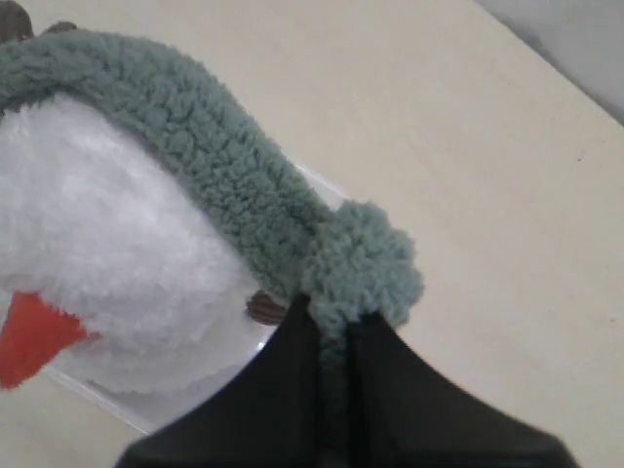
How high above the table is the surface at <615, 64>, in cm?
3.2
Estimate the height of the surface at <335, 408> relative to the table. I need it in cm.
21.7
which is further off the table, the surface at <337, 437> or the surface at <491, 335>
surface at <337, 437>
